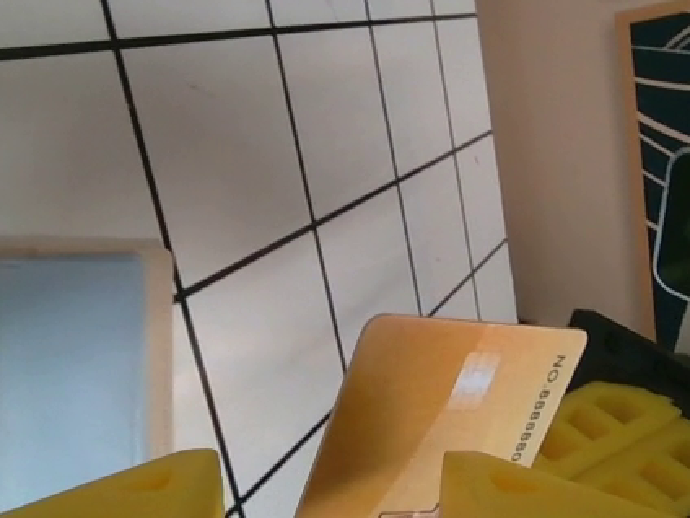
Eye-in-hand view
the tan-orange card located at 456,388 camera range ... 106 millimetres.
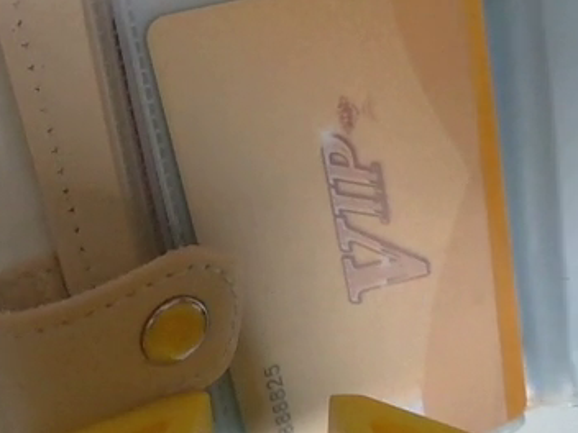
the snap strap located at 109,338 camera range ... 80 millimetres.
